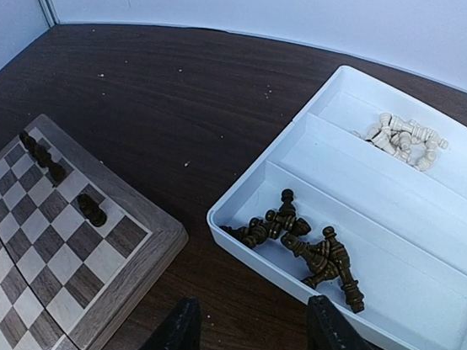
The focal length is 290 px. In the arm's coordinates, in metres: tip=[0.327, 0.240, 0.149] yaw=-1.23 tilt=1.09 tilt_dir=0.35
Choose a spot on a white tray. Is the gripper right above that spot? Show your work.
White tray: at (380, 190)
Going straight down, the gripper lands at: (258, 334)
Offset right in the image ≈ 0.131 m
Offset up in the image ≈ 0.131 m
Image right, in the arm's axes = (cos(yaw), sin(yaw)) = (cos(-1.23), sin(-1.23)) = (0.334, -0.942)
Image up, in the arm's axes = (-sin(yaw), cos(yaw)) = (0.942, 0.334)
Move = offset right × image right + offset up × image up = 0.131 × (0.334, -0.942) + 0.131 × (0.942, 0.334) = (0.167, -0.080) m
Goal = tip + move = (0.327, 0.240) + (0.167, -0.080) = (0.494, 0.160) m
Length of the move = √(0.167² + (-0.080)²) = 0.185 m
Lined up (within 0.02 m)? 0.185 ≥ 0.02, so no
